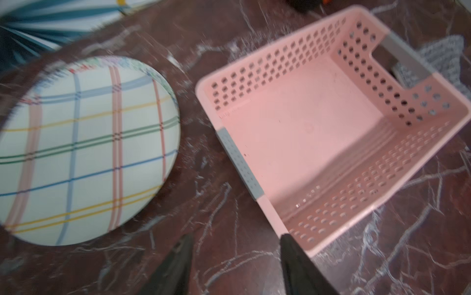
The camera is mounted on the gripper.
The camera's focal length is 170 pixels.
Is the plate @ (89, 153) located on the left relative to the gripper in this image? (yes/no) yes
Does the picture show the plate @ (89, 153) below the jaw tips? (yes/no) no
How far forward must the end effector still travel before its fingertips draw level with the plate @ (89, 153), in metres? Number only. 0.150
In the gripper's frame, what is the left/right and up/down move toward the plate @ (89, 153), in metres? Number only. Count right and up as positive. [-0.215, -0.030]
